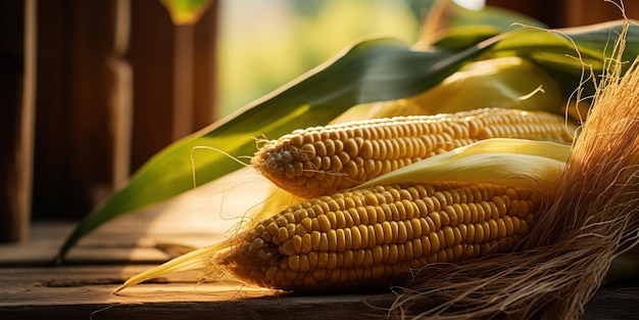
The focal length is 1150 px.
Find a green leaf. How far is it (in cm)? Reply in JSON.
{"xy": [283, 118], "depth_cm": 58.9}
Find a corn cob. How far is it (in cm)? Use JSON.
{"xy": [380, 235], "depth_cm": 50.0}
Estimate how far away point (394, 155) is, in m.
0.539
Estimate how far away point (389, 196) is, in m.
0.511
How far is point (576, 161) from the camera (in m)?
0.523
